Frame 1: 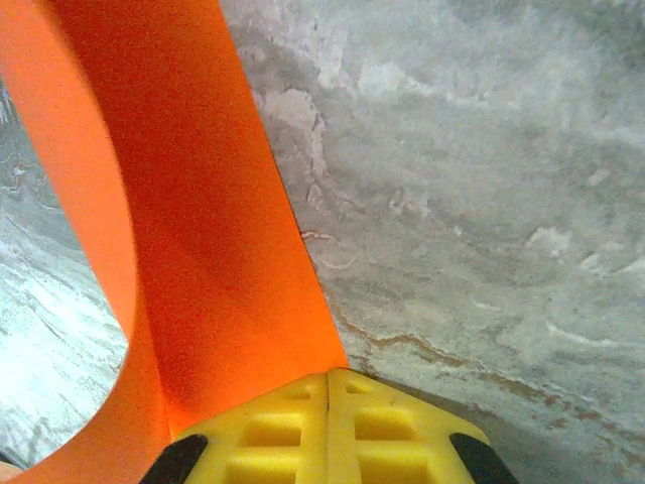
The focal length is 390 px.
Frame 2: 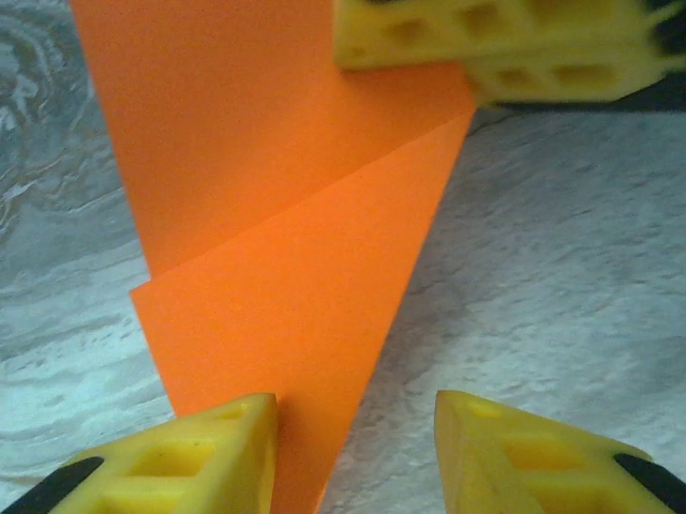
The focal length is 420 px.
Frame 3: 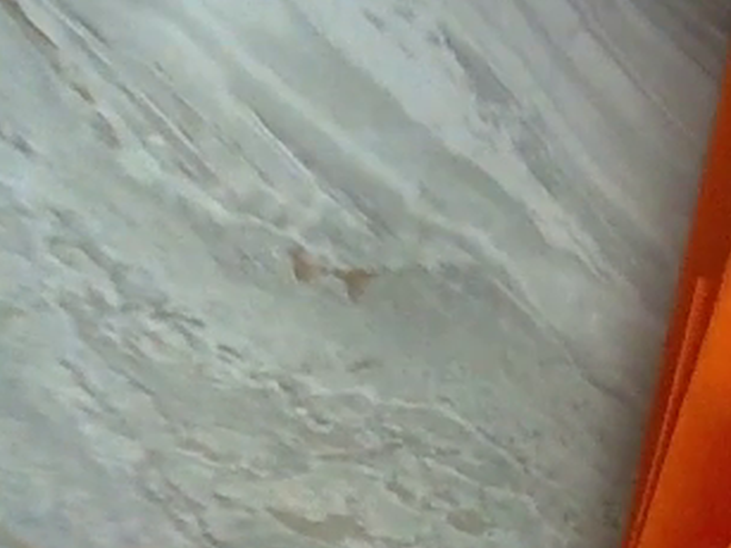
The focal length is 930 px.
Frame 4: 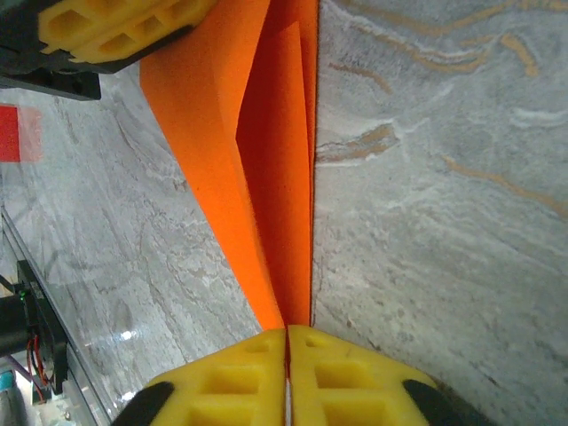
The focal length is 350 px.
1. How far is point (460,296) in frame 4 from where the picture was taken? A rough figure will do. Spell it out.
Seven centimetres
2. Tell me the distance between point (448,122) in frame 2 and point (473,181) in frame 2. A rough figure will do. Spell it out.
Three centimetres
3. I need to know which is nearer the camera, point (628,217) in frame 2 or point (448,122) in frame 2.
Point (448,122) in frame 2
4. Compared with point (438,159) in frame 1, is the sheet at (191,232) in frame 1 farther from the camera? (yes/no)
Yes
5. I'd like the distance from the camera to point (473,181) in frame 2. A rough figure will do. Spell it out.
Twelve centimetres
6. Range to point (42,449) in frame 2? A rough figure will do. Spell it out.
Twelve centimetres
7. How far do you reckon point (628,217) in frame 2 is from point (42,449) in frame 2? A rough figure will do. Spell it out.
Eighteen centimetres
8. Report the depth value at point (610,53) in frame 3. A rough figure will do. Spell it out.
Twelve centimetres
